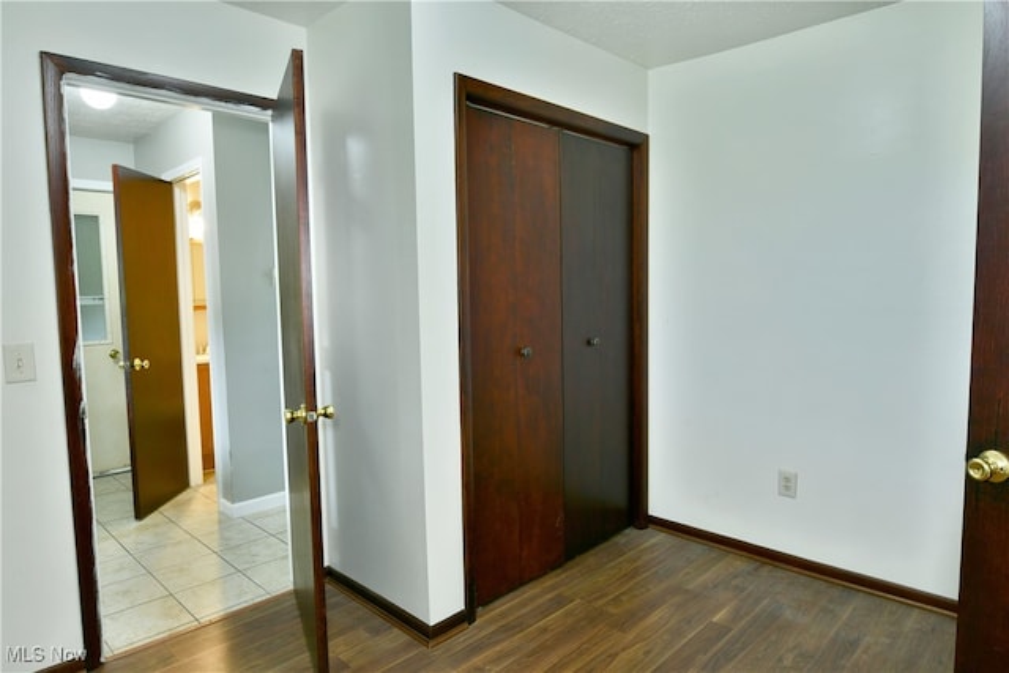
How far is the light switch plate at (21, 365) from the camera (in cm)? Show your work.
Opposite edges: (18, 343), (18, 383)
True span ≈ 12.2 cm
Span in pixels = 383 − 343 = 40 px
Focal length ≈ 630 px
Depth = focal length × true span ÷ span in pixels = 630 × 12.2 ÷ 40 = 192.2 cm
